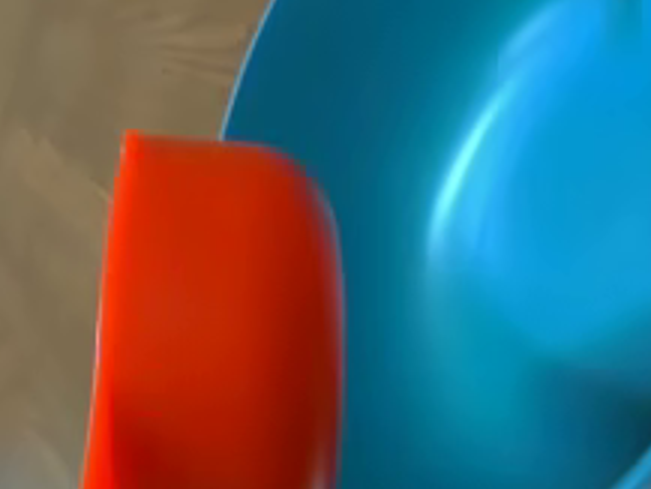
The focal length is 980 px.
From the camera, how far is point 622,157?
0.242 metres

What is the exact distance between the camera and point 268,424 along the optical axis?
0.365 ft

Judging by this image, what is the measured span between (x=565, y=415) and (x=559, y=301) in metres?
0.028

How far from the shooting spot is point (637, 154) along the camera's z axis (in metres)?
0.238

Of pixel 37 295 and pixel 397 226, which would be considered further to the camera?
pixel 37 295

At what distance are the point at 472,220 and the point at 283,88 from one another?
0.203 ft

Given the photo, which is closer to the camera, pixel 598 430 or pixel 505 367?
pixel 598 430

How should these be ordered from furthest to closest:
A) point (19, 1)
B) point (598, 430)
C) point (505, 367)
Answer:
point (19, 1) → point (505, 367) → point (598, 430)

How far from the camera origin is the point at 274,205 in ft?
0.399

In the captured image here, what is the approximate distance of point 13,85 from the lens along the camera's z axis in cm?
92.7

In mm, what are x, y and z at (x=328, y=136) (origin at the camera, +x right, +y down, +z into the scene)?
(0, -30, 280)

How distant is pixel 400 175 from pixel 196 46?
0.317m

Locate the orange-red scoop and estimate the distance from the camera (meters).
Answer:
(223,358), 0.110 meters

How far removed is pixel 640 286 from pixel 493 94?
0.070 m

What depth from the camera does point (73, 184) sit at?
698 millimetres

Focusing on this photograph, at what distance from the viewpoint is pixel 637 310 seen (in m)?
0.230

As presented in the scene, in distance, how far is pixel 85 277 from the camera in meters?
0.628

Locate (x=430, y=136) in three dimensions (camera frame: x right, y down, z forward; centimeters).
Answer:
(2.8, -3.0, 28.5)
